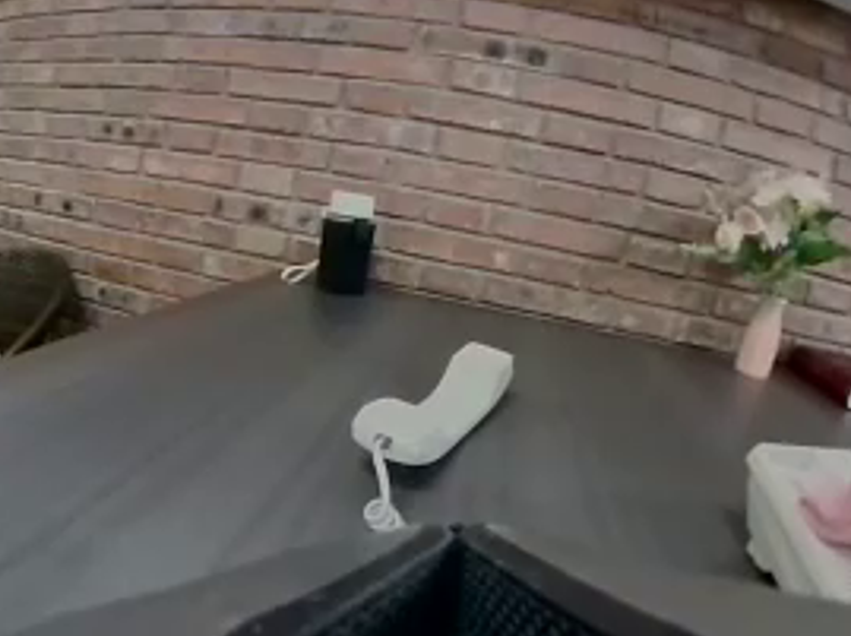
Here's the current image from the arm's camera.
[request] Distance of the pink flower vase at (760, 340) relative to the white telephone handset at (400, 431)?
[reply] 66.6 cm
